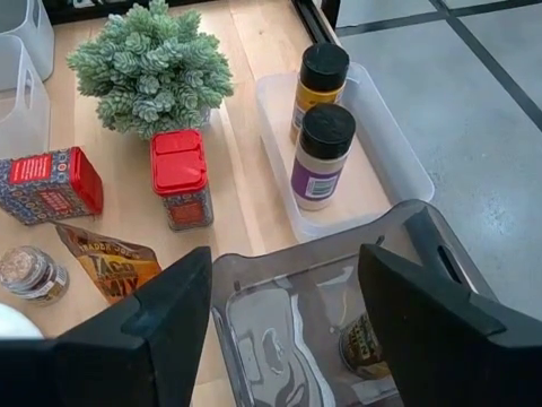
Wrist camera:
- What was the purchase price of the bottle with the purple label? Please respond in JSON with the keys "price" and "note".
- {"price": null, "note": "The purchase price cannot be determined from the photo."}
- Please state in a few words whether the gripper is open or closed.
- The gripper is open.
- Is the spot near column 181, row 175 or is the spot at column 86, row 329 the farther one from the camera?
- the spot near column 181, row 175
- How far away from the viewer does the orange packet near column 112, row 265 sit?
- about 26.8 centimeters
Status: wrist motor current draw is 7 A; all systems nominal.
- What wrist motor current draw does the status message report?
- The reported wrist motor current draw is 7 A.
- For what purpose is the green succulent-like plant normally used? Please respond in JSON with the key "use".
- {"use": "decoration"}
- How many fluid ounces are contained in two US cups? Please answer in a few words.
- 16 US fluid ounces.
